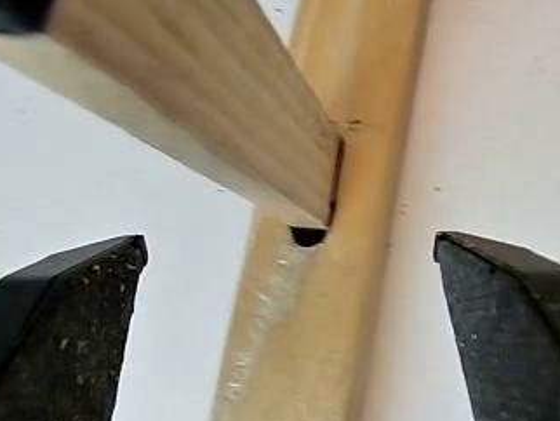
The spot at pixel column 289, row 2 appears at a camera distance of eighteen centimetres.
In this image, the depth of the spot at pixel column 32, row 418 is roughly six centimetres.
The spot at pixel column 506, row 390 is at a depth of seven centimetres.
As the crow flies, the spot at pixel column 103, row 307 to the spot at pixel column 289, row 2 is fourteen centimetres.
